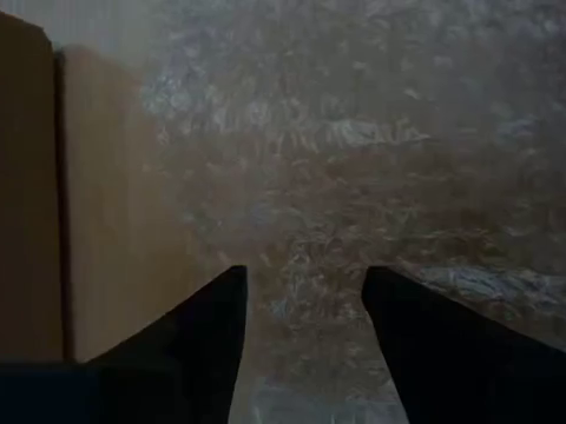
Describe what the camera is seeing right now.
A dim view past two dark gripper fingers of clear, crinkled plastic wrapping spread over a brownish surface, with a brown cardboard-like edge on the left.
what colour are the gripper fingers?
The gripper fingers are black.
Camera-to-spot at pixel x=520, y=216 range?
4in
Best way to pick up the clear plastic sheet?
Pinch a raised fold gently, then lift slowly.
Find the depth of the spot at pixel x=77, y=273.
6in
How far does the camera sit from the bubble wrap at x=423, y=140?
4in
